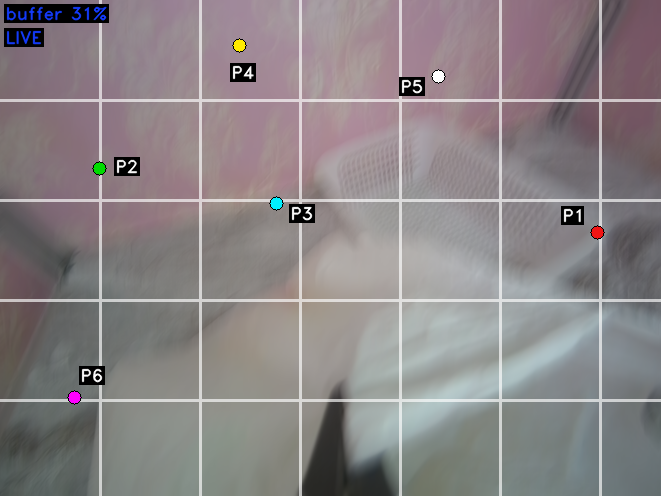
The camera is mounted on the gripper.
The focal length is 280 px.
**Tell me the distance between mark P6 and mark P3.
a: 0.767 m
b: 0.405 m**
b

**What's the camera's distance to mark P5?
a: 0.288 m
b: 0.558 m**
b

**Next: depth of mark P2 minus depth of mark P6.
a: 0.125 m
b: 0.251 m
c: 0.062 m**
a

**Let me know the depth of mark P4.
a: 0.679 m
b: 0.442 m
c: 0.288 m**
b

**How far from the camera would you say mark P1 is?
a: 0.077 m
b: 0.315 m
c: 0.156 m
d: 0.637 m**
b

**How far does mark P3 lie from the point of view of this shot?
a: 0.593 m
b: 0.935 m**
a

